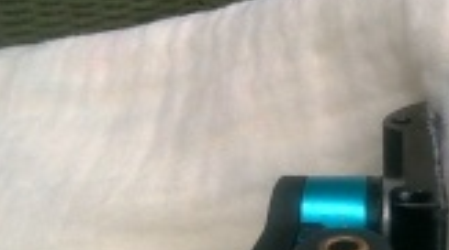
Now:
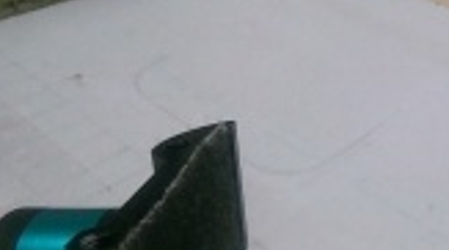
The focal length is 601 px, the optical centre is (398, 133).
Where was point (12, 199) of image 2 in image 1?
out of view
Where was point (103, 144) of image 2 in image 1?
out of view
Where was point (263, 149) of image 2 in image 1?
out of view
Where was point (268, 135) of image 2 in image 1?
out of view
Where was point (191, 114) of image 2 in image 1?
out of view
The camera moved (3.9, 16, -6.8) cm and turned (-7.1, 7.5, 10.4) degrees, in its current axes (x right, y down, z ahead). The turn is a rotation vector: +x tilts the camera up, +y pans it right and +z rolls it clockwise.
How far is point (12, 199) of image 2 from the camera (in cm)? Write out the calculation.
Match in image 1: out of view, so can't triangulate
Depth: about 27.6 cm
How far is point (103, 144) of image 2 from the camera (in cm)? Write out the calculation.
Match in image 1: out of view, so can't triangulate
Depth: about 31.2 cm
